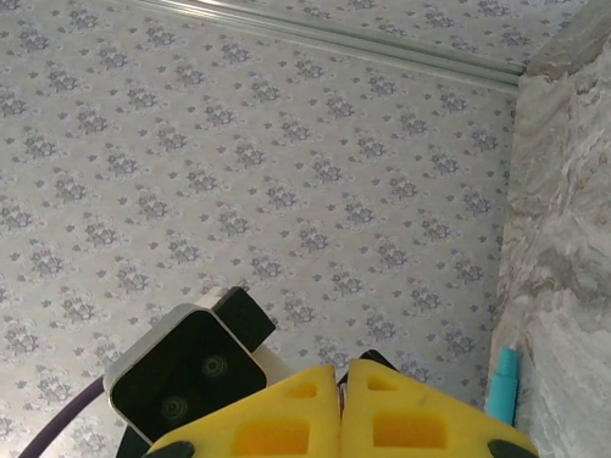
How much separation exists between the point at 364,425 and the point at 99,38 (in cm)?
88.4

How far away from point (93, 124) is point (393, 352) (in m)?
0.599

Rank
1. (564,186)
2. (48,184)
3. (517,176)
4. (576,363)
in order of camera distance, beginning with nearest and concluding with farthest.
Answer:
1. (576,363)
2. (564,186)
3. (517,176)
4. (48,184)

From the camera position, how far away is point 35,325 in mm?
729

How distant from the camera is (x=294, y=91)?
80.1cm

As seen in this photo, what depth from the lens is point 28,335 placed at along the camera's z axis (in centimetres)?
72.6

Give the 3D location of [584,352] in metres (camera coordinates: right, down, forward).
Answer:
(0.289, 0.129, 0.478)

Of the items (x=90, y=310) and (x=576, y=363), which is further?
(x=90, y=310)

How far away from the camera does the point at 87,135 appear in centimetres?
77.7

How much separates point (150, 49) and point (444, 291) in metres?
0.630

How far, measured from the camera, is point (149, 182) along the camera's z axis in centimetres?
76.9

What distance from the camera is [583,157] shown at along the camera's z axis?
1.772 feet

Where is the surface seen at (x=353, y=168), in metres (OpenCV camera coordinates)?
(0.079, -0.100, 0.784)

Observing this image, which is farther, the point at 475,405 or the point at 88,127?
the point at 88,127

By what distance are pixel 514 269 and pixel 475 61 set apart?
1.227ft

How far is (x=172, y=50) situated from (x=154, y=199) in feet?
0.844

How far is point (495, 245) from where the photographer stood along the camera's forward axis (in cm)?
77.0

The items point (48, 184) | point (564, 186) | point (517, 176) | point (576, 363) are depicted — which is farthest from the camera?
point (48, 184)

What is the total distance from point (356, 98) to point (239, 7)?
249mm

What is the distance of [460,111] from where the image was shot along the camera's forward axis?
2.648ft

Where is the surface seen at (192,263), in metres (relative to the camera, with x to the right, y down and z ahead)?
(-0.174, 0.053, 0.751)

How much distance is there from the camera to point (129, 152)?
77.5cm
